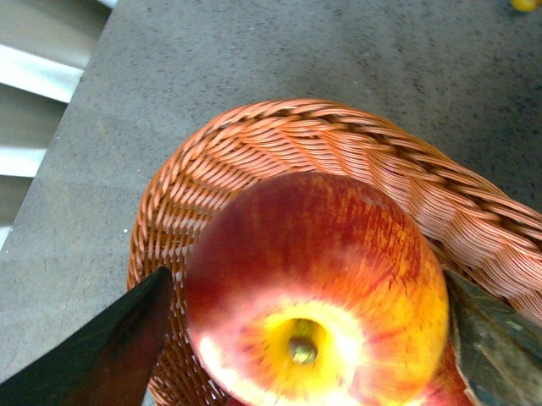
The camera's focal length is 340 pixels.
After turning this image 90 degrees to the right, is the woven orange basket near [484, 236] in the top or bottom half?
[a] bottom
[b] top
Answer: a
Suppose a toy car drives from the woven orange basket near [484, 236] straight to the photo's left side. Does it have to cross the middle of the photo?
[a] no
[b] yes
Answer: b
